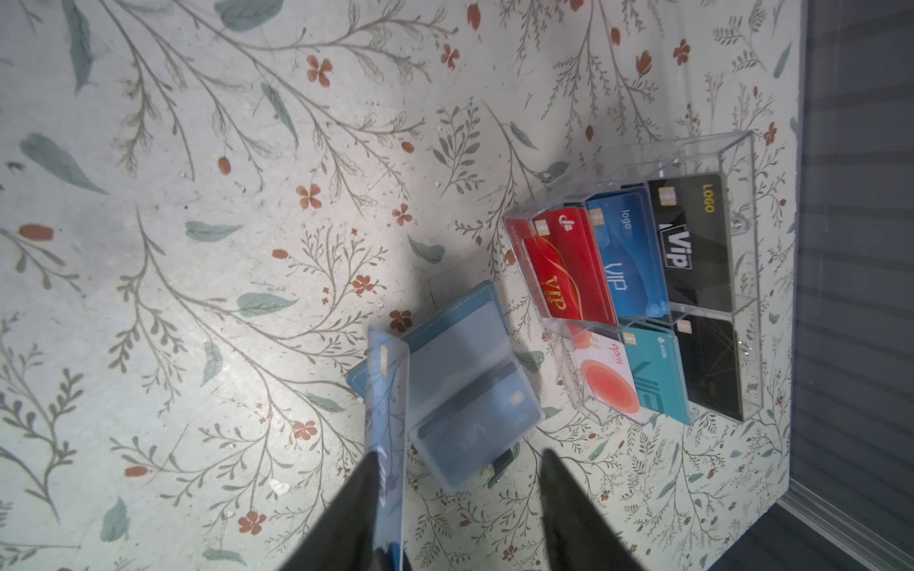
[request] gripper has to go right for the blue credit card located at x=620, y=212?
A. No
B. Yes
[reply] B
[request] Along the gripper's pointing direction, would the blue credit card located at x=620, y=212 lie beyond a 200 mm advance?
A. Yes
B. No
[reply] B
